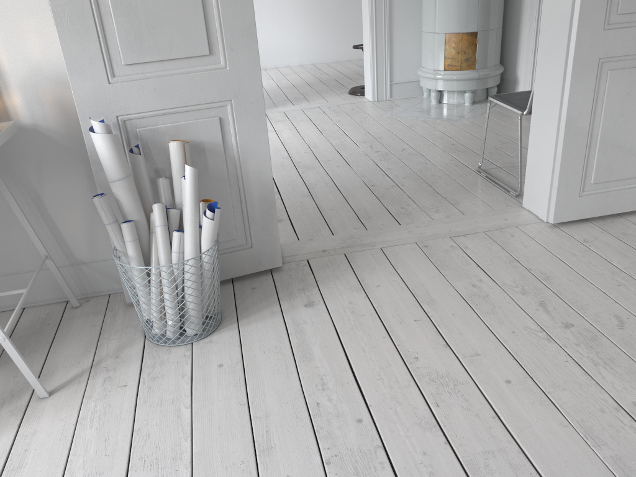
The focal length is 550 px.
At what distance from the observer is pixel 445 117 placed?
4663 mm

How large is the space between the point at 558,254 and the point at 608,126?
0.63 m

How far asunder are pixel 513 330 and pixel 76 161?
175cm

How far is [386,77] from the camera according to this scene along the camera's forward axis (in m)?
5.31

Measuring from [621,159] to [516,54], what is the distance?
2731 millimetres

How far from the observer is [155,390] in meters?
1.79

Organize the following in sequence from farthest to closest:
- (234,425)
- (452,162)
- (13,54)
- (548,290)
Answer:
1. (452,162)
2. (548,290)
3. (13,54)
4. (234,425)

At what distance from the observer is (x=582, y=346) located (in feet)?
6.02

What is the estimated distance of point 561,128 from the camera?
2.45 metres

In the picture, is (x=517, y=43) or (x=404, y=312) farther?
(x=517, y=43)

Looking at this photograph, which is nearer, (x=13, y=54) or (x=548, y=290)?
(x=13, y=54)

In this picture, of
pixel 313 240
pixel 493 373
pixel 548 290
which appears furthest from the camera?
pixel 313 240

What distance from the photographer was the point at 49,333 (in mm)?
2130

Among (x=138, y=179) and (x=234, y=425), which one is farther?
(x=138, y=179)

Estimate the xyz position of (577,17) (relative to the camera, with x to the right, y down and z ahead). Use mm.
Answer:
(1053, -889, 2232)

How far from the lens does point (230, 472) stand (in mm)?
1465

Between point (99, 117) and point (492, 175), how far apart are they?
2301 mm

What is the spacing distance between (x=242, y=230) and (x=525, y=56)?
143 inches

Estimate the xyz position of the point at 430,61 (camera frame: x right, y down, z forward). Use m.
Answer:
(1.01, -1.58, 4.95)

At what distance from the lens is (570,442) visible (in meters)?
1.48

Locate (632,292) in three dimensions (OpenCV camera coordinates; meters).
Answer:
(1.20, 0.21, 2.10)

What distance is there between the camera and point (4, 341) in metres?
1.68

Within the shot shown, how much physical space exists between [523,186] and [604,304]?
48.5 inches
